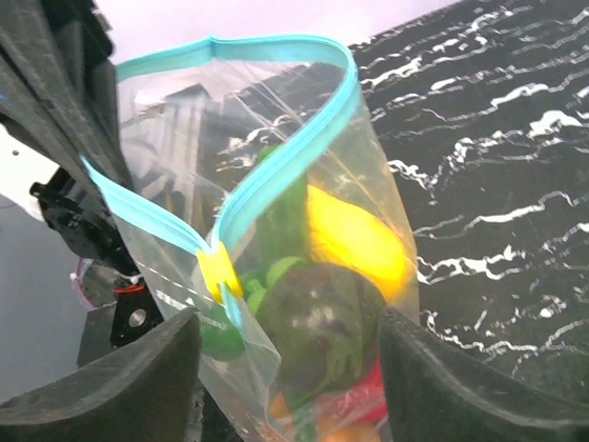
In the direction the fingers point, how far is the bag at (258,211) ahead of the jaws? 1.7 centimetres
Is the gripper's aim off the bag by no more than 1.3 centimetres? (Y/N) N
